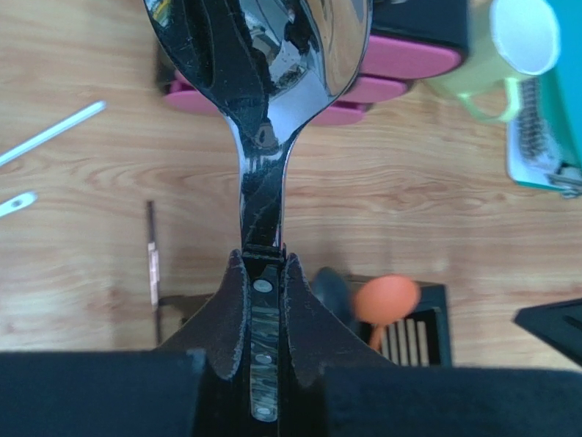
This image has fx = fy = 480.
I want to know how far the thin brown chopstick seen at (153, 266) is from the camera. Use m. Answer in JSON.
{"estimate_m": 0.396}

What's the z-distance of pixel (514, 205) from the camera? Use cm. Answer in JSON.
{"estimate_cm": 56.6}

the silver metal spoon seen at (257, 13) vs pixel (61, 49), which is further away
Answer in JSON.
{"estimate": "pixel (61, 49)"}

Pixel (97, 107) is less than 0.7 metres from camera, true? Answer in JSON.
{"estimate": true}

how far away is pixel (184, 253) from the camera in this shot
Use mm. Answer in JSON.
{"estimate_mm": 408}

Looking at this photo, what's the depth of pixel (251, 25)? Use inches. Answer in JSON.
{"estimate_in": 4.5}

